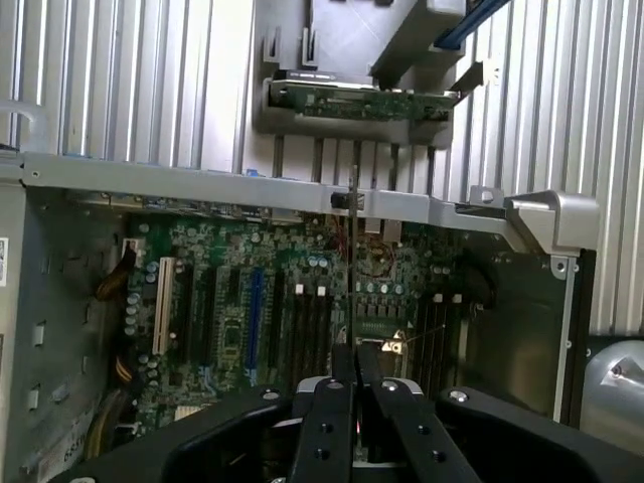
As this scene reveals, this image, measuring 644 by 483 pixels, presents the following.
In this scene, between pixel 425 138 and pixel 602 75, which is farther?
pixel 602 75

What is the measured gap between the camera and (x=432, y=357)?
0.402m

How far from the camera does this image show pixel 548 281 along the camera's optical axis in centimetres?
27.6

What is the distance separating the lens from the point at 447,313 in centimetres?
39.9

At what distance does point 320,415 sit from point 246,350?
298mm

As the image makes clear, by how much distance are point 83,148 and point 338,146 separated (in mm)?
243

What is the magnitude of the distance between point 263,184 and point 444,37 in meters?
0.251

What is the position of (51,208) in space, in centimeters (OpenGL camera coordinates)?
(-16.0, 2.2, -23.4)

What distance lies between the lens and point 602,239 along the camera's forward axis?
0.452 m

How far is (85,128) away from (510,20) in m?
0.457

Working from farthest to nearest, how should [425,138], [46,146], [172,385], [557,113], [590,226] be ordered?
[557,113] → [425,138] → [172,385] → [590,226] → [46,146]

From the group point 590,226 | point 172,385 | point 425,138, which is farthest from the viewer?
point 425,138

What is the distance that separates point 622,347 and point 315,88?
1.421ft

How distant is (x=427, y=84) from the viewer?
408 millimetres

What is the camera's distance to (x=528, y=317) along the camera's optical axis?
0.985ft

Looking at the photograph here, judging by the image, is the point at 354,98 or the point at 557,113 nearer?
the point at 354,98

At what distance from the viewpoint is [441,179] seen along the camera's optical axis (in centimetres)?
42.1

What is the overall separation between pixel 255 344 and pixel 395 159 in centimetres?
23.4

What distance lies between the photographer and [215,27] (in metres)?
0.384

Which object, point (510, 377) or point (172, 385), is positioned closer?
point (510, 377)

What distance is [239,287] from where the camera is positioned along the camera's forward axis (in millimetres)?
373

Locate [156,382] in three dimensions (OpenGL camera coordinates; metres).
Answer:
(-0.152, -0.127, -0.365)

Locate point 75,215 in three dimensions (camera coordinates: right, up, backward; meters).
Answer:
(-0.166, 0.021, -0.265)
